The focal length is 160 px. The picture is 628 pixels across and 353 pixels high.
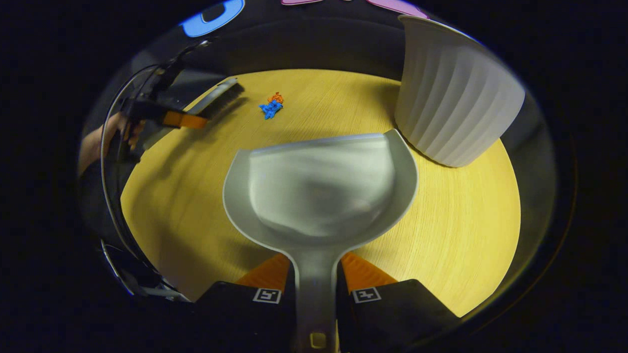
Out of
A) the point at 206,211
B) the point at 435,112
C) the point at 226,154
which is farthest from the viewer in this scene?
the point at 226,154

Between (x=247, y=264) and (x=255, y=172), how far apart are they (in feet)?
0.443

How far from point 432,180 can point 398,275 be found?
0.157m

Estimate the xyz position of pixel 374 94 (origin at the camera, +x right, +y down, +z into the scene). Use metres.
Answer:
(0.142, -0.222, 0.311)

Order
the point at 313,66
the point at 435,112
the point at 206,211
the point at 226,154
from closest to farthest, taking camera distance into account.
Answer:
the point at 435,112 → the point at 206,211 → the point at 226,154 → the point at 313,66

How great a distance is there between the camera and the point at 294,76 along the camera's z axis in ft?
1.298

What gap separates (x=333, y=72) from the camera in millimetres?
394

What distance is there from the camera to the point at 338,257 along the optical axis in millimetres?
107

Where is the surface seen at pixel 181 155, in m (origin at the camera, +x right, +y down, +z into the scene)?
(-0.306, -0.057, 0.270)

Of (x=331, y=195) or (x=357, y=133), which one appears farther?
(x=357, y=133)

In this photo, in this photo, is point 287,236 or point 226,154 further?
point 226,154

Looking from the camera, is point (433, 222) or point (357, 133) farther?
point (357, 133)

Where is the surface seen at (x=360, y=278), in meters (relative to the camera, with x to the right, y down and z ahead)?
(0.031, 0.076, 0.082)

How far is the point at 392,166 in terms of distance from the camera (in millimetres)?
167

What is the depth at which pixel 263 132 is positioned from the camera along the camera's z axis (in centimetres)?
27.0

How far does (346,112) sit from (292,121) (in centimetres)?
10.4

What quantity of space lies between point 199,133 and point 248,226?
323 mm

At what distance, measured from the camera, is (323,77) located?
1.230 feet

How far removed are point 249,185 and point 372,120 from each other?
0.241 m

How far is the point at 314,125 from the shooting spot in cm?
26.6

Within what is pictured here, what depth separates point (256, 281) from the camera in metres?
0.078

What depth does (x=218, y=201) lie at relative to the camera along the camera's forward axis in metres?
0.207

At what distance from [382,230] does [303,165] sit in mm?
120
